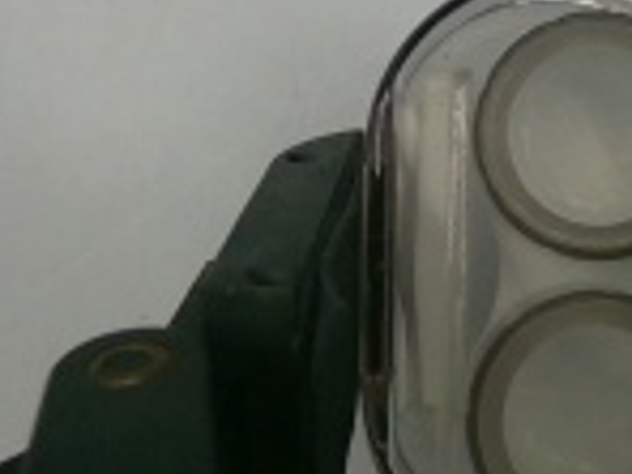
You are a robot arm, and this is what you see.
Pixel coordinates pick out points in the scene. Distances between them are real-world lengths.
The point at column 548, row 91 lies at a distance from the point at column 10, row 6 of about 111 mm.
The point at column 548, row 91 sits 80 mm from the camera.
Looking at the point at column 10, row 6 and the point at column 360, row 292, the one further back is the point at column 10, row 6.
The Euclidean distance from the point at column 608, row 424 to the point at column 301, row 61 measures 91 mm.
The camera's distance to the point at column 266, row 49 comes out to 153 mm.
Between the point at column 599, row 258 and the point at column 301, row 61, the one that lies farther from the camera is the point at column 301, row 61.
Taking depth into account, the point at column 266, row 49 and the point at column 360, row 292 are 74 mm apart.
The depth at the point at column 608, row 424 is 78 mm.
